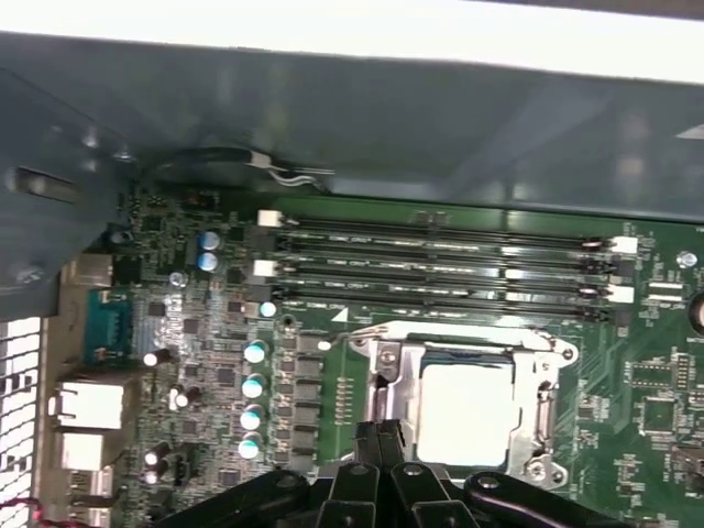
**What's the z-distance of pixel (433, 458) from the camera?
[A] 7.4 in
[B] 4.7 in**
A

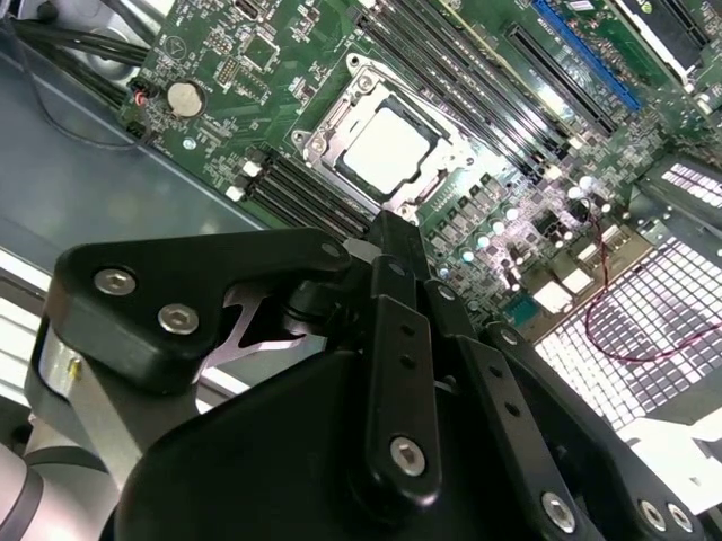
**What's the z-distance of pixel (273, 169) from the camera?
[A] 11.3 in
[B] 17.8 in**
A

